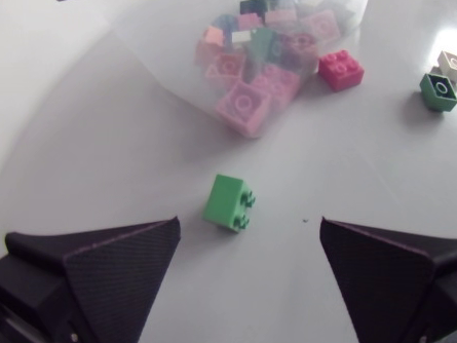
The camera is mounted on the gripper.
(1) To end up at the bright green brick at pixel (232, 197), should the pink brick at pixel (339, 69) be nudged left or right?
Solution: left
(2) Looking at the picture, is the pink brick at pixel (339, 69) down or up from the bright green brick at pixel (232, 197)? Just say which.
Solution: up
(3) Quick check: is the bright green brick at pixel (232, 197) more than 0.05 m wide? Answer yes or no.
Solution: no
